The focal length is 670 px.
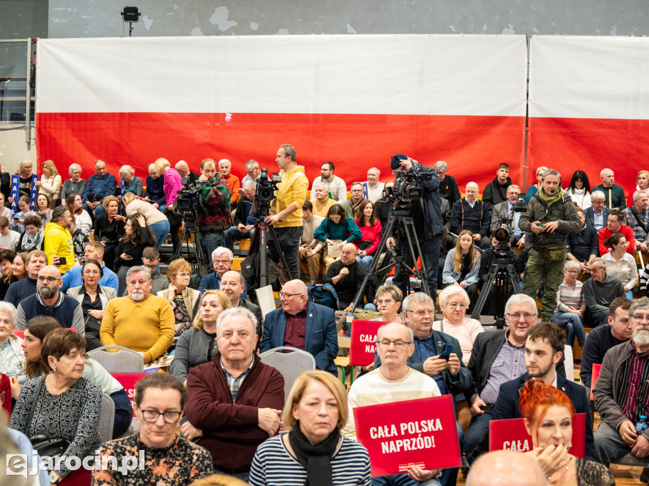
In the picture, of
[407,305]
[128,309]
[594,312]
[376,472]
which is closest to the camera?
[376,472]

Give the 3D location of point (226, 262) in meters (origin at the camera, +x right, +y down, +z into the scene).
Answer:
(-0.76, 0.15, 5.21)

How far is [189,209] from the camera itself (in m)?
6.56

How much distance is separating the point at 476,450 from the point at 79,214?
569 centimetres

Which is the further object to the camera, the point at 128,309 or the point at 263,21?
the point at 263,21

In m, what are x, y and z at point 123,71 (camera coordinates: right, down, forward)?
(-2.64, -2.25, 8.82)

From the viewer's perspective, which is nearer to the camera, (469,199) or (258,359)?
(258,359)

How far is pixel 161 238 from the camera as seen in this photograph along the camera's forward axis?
7.21 m

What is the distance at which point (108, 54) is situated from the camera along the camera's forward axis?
8.80 m

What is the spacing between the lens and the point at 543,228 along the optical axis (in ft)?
17.8

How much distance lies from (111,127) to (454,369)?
6979 millimetres

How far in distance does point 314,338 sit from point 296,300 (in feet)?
0.87

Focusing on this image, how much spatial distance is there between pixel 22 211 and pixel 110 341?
175 inches

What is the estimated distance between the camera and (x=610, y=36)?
26.5ft

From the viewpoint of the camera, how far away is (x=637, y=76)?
786 cm

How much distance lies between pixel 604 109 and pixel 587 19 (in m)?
1.67

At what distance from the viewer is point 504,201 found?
24.2 ft

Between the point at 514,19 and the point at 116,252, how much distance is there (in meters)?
6.05

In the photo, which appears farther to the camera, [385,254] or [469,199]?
[469,199]

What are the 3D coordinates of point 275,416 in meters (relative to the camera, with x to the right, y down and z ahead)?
(-0.20, 0.70, 2.71)

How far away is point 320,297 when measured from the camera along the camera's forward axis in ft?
18.2

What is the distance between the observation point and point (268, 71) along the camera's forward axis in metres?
8.59

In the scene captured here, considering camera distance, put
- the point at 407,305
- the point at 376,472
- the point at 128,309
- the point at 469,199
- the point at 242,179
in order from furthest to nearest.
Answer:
the point at 242,179 > the point at 469,199 > the point at 128,309 > the point at 407,305 > the point at 376,472
